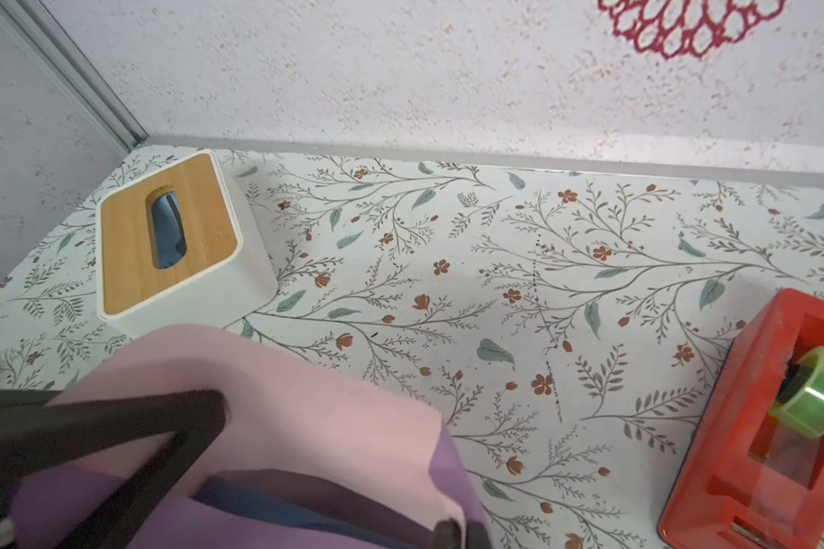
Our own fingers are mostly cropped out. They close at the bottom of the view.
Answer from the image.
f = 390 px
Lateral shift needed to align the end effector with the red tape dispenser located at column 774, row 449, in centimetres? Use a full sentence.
Centering the tool tip on the red tape dispenser located at column 774, row 449 calls for a sideways translation of 15.6 centimetres right.

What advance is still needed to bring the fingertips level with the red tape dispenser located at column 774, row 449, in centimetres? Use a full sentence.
Measured along the approach axis, the fingertips are short of the red tape dispenser located at column 774, row 449 by 8.6 centimetres.

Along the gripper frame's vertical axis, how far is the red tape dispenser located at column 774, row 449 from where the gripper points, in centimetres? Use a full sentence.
The gripper's vertical error to the red tape dispenser located at column 774, row 449, expressed in its own frame, is 5.0 centimetres down.

